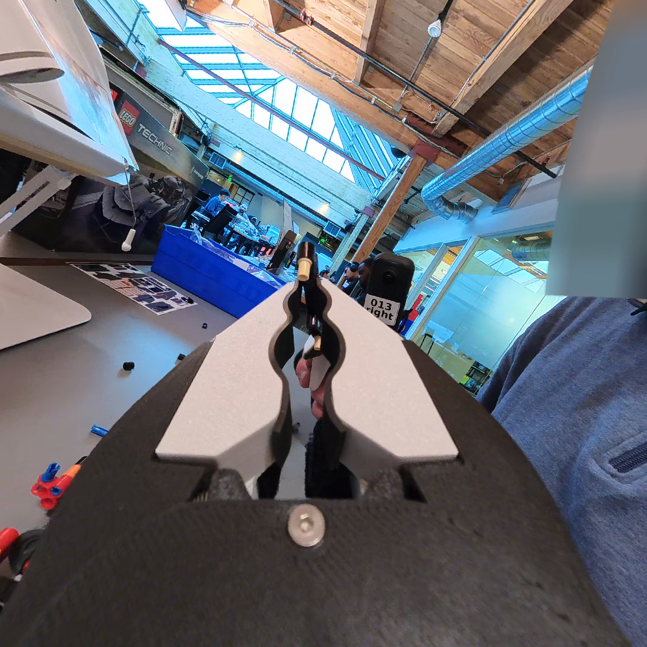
Is the sticker sheet at (134, 289) more in the foreground than the black beam at (312, 304)? Answer yes or no. -> No.
What is the depth value of the point at (286, 401)? Report lengths in millimeters. Tell me briefly. -> 75 mm from the camera.
Quick one: depth of the point at (457, 420)? Report lengths in millimeters. Tell me briefly. -> Close to 73 mm.
The point at (22, 525) — depth? Report lengths in millimeters. Tell me briefly. -> About 150 mm from the camera.
What is the distance between the camera and the point at (278, 489)? Report lengths in millimeters. Tell me briefly. -> 275 mm from the camera.
